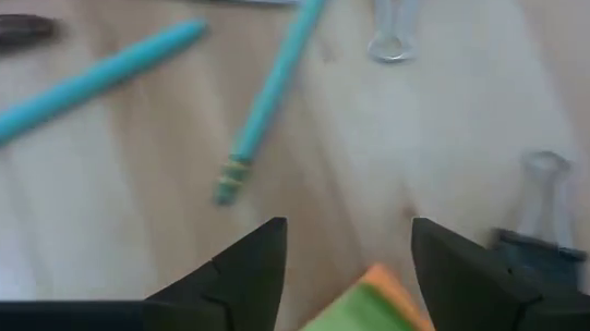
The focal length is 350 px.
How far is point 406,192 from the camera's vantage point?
0.453 ft

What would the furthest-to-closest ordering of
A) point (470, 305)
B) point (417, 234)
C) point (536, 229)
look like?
point (536, 229), point (417, 234), point (470, 305)

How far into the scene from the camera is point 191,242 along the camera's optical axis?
0.144 meters

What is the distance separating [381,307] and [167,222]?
0.089 m

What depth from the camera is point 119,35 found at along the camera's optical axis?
6.07 inches

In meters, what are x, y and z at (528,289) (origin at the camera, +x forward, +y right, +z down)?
(0.060, 0.042, 0.022)

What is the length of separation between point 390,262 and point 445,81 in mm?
77

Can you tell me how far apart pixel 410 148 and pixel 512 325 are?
89 mm

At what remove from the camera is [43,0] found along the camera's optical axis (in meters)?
0.159

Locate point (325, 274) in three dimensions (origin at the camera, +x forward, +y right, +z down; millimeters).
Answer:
(138, 12, 43)

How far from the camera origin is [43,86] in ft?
0.509

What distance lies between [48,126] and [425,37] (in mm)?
162

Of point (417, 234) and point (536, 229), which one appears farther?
point (536, 229)

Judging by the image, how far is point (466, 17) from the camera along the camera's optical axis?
5.59 inches

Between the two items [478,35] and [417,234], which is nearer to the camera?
[417,234]

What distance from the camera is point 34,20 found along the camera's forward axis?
151 millimetres

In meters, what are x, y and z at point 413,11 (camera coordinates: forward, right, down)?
(0.144, 0.049, -0.064)

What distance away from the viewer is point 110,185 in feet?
0.488

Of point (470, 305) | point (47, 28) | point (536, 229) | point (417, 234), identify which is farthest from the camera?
point (47, 28)

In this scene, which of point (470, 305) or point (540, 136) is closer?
point (470, 305)

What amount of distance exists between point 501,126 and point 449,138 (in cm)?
2.1

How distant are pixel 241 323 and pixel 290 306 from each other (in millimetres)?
79

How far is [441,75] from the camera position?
0.141 metres
